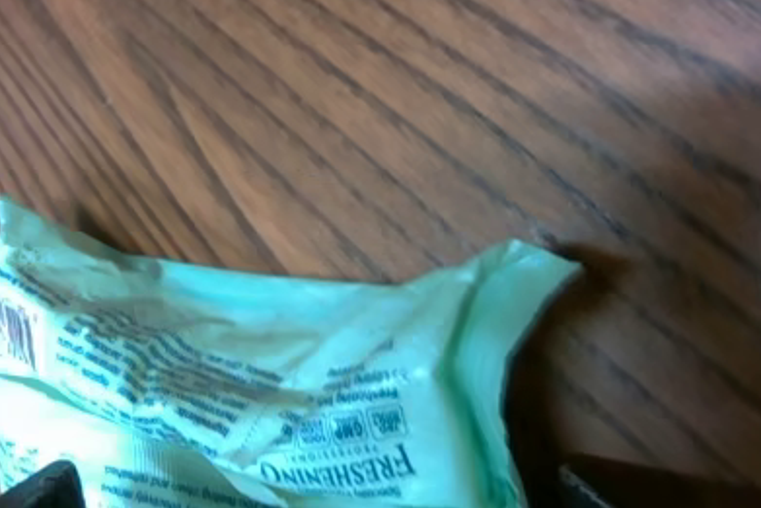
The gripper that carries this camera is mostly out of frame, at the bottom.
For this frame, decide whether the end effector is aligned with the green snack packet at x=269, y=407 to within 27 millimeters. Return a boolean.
True
